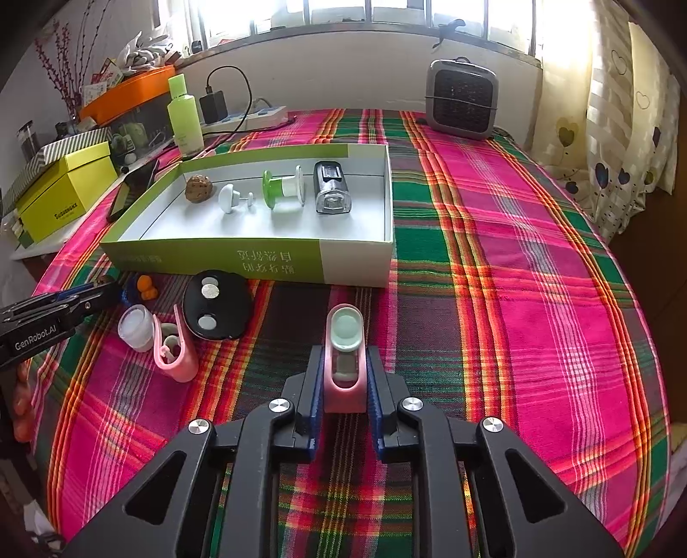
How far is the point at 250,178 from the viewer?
0.853 ft

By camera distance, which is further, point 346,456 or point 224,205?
point 224,205

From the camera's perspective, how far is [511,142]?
37.0cm

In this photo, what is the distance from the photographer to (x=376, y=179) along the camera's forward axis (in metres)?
0.24

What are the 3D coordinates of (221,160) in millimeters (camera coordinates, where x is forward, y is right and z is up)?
(245, -132, 141)

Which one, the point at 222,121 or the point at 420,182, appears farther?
the point at 222,121

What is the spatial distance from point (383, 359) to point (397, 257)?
74 millimetres

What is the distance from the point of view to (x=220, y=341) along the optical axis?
139mm

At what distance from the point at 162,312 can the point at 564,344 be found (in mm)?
271

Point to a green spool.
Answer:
[276, 189]

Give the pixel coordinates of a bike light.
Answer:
[333,189]

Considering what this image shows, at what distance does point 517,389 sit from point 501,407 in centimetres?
1.5

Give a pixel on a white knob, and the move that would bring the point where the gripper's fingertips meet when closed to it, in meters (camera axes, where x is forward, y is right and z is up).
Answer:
(232, 198), offset (0.077, -0.096, 0.115)

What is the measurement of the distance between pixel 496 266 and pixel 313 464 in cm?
16.9

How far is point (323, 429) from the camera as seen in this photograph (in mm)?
109

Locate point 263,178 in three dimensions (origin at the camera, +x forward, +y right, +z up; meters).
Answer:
(0.193, -0.062, 0.088)

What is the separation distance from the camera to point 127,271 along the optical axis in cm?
18.5

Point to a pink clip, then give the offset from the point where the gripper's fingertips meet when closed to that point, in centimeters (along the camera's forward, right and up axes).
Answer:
(345, 355), offset (-1.4, 0.1, 0.6)

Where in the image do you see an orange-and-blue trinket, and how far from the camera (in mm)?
[144, 288], 152 mm

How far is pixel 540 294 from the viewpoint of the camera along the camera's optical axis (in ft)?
0.48

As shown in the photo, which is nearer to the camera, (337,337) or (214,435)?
(214,435)

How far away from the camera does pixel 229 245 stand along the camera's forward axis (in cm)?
14.2

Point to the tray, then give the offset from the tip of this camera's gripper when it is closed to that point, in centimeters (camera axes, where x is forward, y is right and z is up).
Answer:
(274, 257), offset (1.6, -3.9, 5.4)
